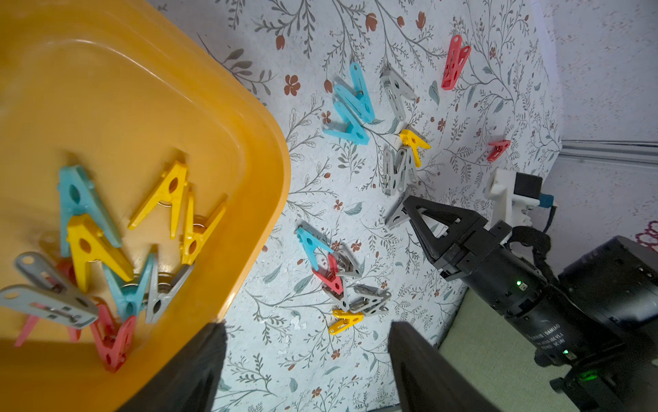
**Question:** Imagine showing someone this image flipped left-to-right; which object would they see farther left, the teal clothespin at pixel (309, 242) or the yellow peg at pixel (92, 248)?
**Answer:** the teal clothespin

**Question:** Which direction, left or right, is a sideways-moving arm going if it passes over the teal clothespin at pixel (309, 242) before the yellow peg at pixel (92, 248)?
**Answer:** left

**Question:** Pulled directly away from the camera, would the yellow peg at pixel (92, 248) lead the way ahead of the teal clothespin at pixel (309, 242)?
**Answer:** no

